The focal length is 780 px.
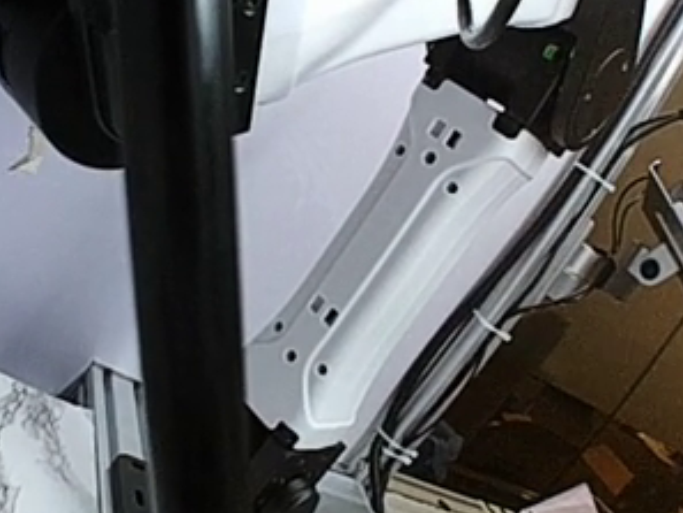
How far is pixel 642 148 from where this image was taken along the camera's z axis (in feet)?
2.265

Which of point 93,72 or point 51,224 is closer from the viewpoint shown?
point 93,72

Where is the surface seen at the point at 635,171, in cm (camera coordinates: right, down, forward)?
(30.0, -7.9, 74.8)

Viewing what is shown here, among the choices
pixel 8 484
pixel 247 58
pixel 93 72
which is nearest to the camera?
pixel 93 72

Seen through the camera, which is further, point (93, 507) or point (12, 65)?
point (93, 507)

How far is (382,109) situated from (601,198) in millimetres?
233

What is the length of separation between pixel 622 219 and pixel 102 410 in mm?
540

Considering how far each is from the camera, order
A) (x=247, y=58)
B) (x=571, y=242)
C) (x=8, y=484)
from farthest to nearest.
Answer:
(x=571, y=242)
(x=8, y=484)
(x=247, y=58)

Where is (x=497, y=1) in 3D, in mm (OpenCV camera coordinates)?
(59, -91, 270)

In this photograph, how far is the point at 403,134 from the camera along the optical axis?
1.236 ft

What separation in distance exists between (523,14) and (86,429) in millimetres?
415

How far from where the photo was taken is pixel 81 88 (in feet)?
0.510

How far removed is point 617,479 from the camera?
144.57 inches

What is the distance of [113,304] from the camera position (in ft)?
2.001

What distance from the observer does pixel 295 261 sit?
0.648m

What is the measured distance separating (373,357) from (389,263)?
5.1 centimetres

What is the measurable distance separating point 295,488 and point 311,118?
29.8 cm

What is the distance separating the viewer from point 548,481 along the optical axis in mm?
3503

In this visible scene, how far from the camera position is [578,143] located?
35.6cm

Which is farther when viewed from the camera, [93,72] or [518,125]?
[518,125]

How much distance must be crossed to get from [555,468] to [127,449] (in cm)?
327.0

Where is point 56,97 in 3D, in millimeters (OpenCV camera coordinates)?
(-60, -33, 154)

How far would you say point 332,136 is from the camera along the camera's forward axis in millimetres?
605
